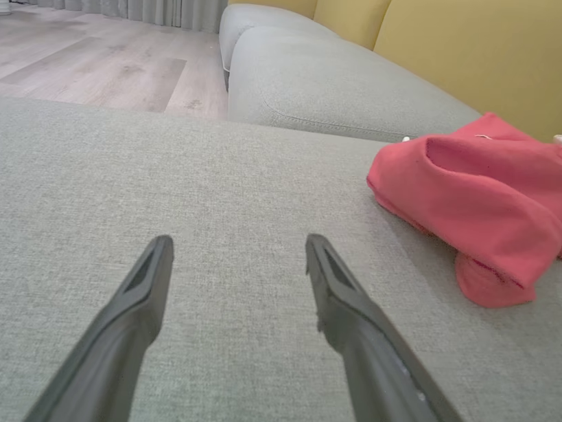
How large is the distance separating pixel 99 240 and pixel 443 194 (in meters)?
0.192

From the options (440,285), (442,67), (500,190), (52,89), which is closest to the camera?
(500,190)

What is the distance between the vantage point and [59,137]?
0.265 metres

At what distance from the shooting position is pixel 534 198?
0.239 meters

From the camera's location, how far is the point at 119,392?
2.44 inches

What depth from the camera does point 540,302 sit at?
0.220 metres

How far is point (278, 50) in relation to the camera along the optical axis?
0.927 metres

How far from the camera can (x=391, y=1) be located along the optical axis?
1.495 meters

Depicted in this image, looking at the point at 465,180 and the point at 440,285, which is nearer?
the point at 465,180

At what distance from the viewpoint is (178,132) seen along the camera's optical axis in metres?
0.322

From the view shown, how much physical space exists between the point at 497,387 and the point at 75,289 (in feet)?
0.677

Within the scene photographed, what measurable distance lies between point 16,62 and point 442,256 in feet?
6.625

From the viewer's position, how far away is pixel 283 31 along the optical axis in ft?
3.962

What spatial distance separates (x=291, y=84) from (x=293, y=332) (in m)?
0.600

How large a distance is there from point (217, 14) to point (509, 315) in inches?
141.67

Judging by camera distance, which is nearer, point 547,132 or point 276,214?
point 276,214

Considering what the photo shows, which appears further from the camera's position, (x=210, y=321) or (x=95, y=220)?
(x=95, y=220)

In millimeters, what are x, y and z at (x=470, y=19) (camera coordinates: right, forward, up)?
(526, 999, 534)

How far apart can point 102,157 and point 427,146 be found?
0.226 metres

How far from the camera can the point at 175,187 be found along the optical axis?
0.762 ft

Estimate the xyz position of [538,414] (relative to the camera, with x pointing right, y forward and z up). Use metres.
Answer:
(0.117, 0.160, -0.093)

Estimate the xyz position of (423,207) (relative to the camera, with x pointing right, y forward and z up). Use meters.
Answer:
(0.082, 0.207, 0.002)

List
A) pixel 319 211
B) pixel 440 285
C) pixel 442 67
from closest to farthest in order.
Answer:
1. pixel 440 285
2. pixel 319 211
3. pixel 442 67
